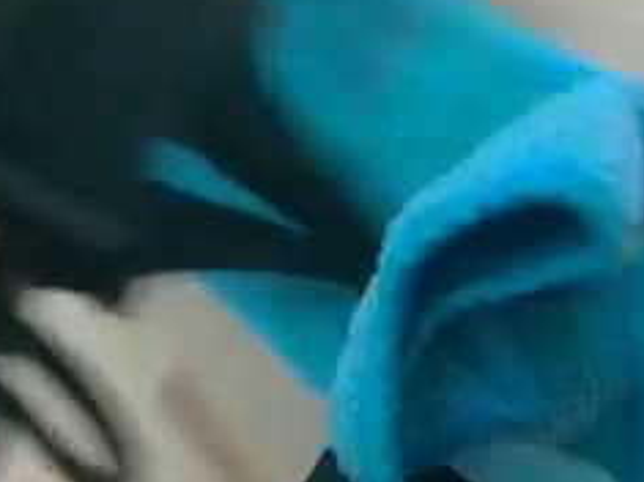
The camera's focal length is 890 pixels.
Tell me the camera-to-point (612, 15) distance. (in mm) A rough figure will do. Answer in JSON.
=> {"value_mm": 220}
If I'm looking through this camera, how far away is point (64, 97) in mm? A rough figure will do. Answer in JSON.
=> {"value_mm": 125}
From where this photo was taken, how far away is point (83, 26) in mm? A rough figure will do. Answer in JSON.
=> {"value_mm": 124}
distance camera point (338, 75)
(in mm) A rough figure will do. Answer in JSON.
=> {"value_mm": 198}
